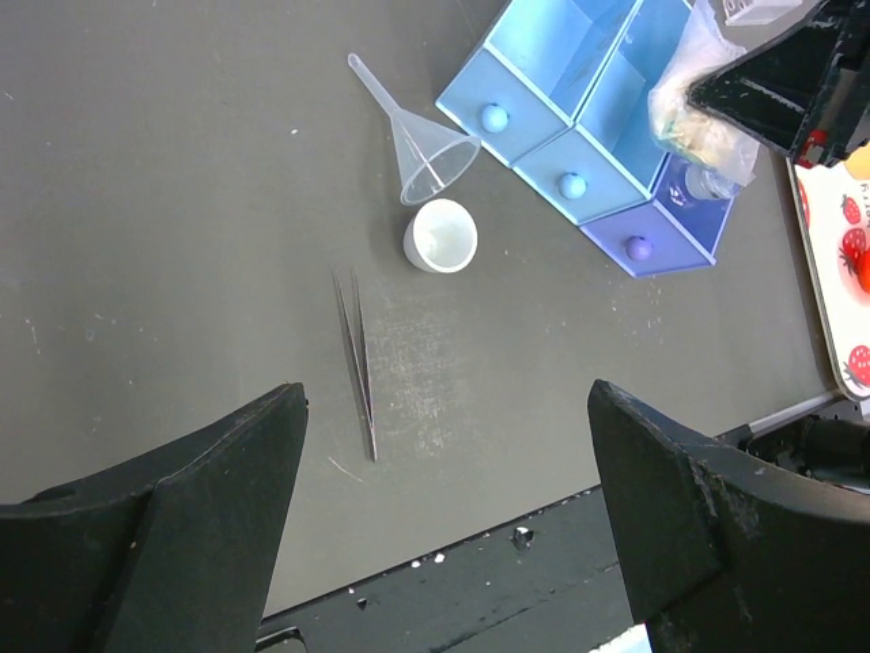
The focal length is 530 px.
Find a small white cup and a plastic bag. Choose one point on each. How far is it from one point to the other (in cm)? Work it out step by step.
Small white cup: pixel (442, 230), depth ~ 35.1 cm
Plastic bag: pixel (689, 132), depth ~ 32.6 cm
Offset in the image plane ~ 16.3 cm
Depth offset = 35.1 - 32.6 = 2.5 cm
Total distance = sqrt(offset in the image plane**2 + depth offset**2) = sqrt(16.3**2 + 2.5**2) = 16.5 cm
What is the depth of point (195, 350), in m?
0.299
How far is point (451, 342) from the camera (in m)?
0.372
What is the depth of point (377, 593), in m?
0.334
